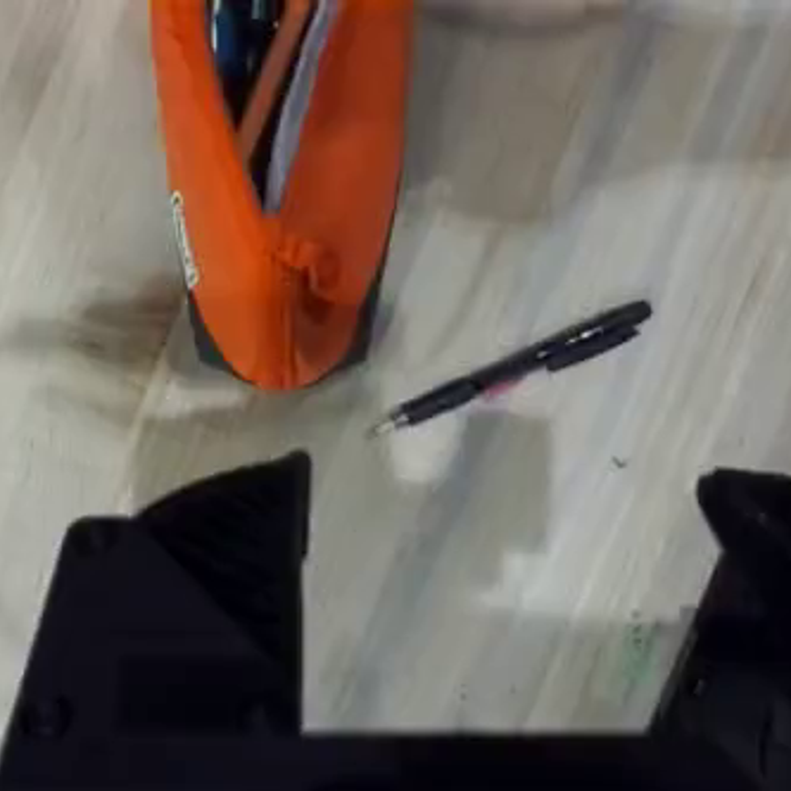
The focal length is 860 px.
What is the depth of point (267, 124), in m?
0.337
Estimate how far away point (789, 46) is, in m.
0.417
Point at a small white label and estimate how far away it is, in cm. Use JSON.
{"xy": [193, 274], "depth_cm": 35.1}
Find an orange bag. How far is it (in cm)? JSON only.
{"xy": [283, 252], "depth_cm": 30.4}
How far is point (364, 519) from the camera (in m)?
0.408
